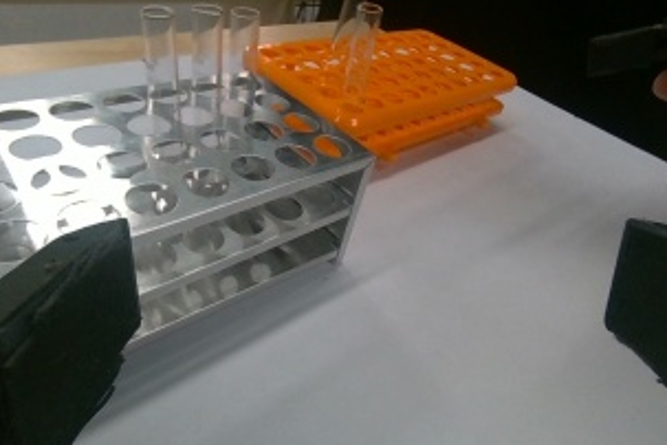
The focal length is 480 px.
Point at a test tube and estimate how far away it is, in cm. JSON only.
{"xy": [157, 16], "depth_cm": 21.0}
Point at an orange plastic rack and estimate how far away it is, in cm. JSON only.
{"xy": [436, 84], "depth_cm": 39.9}
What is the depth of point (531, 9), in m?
1.11
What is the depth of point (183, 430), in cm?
18.8
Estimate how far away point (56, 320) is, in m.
0.06
